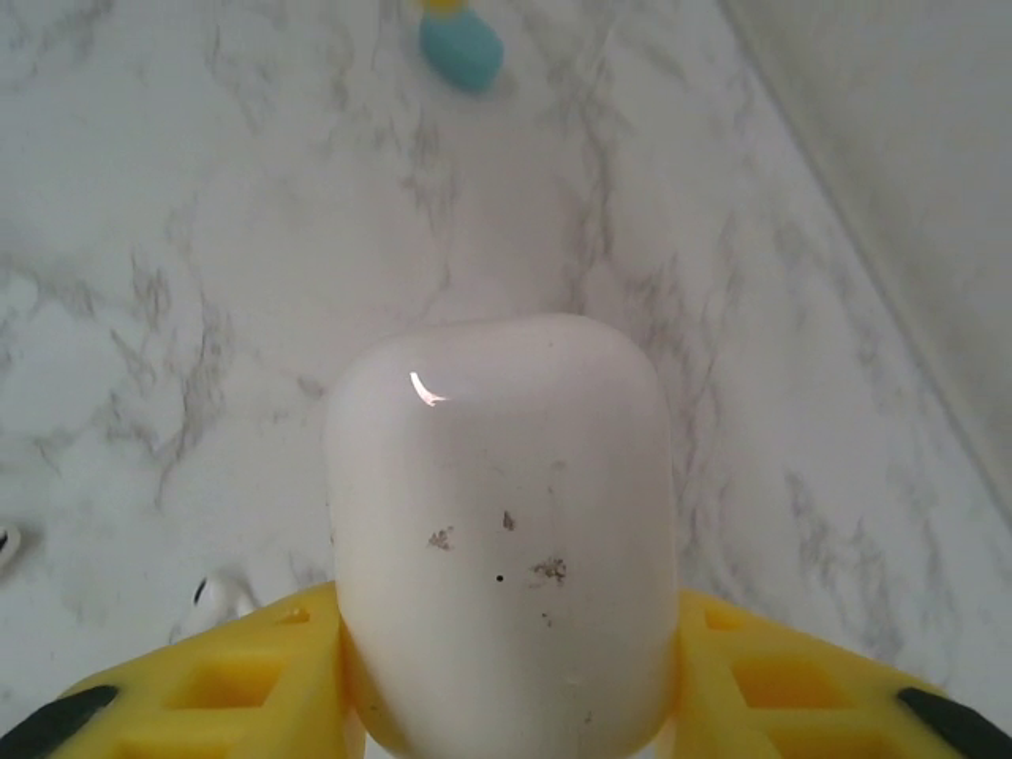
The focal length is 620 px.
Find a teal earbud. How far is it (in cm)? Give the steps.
Position in the image: (460, 51)
Endpoints: (419, 47), (503, 47)
Size in the image = 503 − 419 = 84 px
Actual size ≈ 5.4 cm
Distance = focal length × actual size / size in the image = 620 × 5.4 / 84 = 39.9 cm
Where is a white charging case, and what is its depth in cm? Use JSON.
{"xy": [503, 530], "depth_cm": 6.9}
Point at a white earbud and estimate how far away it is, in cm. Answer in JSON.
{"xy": [222, 598], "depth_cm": 23.6}
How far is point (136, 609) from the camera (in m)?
0.225
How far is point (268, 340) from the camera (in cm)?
28.7
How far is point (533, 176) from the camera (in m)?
0.395
